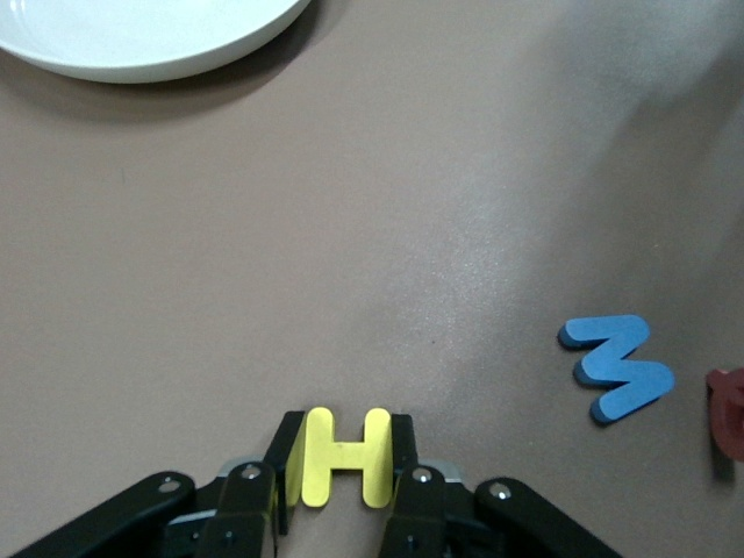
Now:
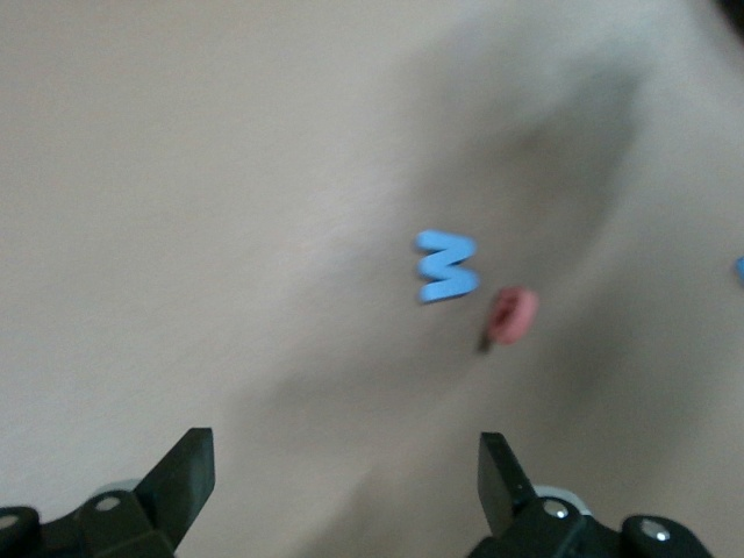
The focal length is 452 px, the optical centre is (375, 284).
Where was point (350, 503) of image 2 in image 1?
out of view
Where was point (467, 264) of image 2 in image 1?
[646, 352]
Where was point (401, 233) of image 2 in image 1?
[539, 330]
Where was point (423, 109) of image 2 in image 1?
[513, 169]
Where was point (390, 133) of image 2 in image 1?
[481, 208]
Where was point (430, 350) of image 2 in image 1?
[642, 495]
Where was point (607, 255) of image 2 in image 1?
out of view
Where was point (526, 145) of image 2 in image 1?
[658, 172]
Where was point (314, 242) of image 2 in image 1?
[428, 375]
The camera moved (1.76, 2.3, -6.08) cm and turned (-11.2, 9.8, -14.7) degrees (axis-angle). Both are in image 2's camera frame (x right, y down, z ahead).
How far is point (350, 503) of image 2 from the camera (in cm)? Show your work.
In image 1: out of view, so can't triangulate
Depth by eye ≈ 21.8 cm
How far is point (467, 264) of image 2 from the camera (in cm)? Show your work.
In image 1: (646, 352)
Lens distortion: small
Corrected for the turn = (646, 352) rotated by (11.2, -9.8, 14.7) degrees = (534, 313)
Shift in x = 534 - 467 = 67 px
Pixels from centre = 534 - 375 = 159 px
Depth = (focal length · move right - pixels from centre · move ahead) / shift = (452 · 1.76 - 159 · (-6.08)) / 67 = (795.52 - (-966.72)) / 67 = 1762.24 / 67 = 26.3 cm
